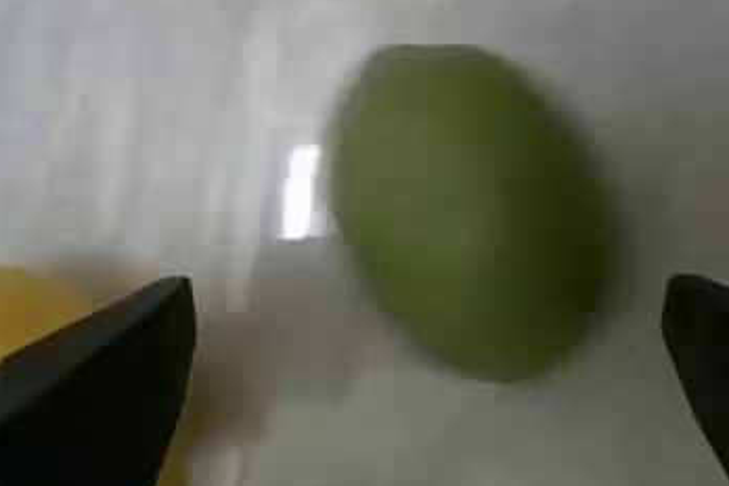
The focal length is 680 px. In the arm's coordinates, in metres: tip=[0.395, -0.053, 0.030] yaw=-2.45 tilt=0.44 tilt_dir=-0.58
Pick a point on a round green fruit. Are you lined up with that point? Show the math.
Round green fruit: at (470, 210)
Where the gripper would land: (431, 307)
Gap right in the picture: about 0.006 m
Gap up in the picture: about 0.016 m
Picture right, in the arm's axes = (cos(yaw), sin(yaw)) = (cos(-2.45), sin(-2.45)) = (-0.770, -0.638)
Picture up, in the arm's axes = (-sin(yaw), cos(yaw)) = (0.638, -0.770)
Move = gap right * picture right + gap up * picture up = 0.006 * (-0.770, -0.638) + 0.016 * (0.638, -0.770) = (0.006, -0.016) m
Target = tip + move = (0.395, -0.053) + (0.006, -0.016) = (0.401, -0.069) m
Distance to move = sqrt(0.006^2 + (-0.016)^2) = 0.017 m
Lined up (within 0.02 m)? 0.017 < 0.02, so yes
